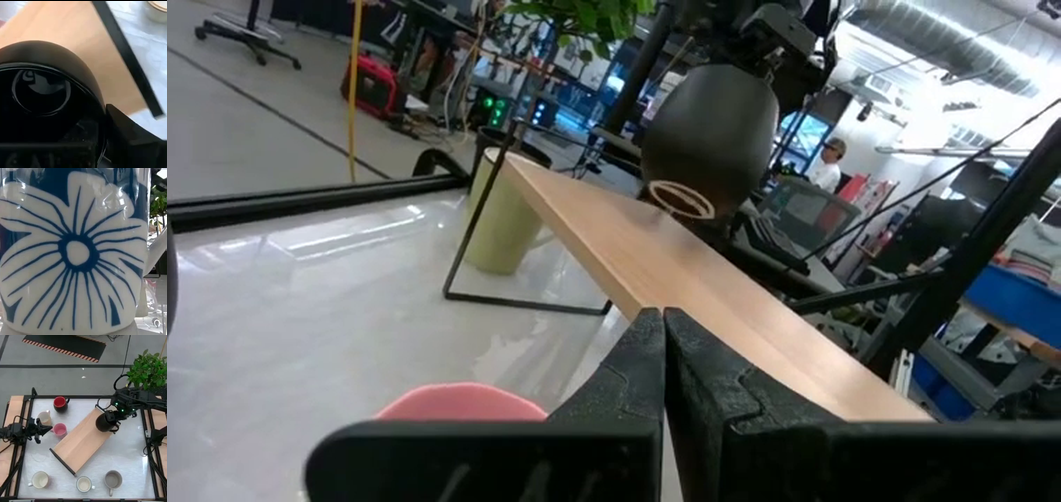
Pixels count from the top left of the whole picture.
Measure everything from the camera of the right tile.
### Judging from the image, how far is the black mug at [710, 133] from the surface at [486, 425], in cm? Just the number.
39.5

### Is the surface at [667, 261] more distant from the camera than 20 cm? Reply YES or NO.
YES

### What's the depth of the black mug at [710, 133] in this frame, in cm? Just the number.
40.0

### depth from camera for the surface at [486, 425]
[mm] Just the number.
36

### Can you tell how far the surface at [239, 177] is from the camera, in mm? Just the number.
2092

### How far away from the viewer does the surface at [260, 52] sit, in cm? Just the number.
370.8

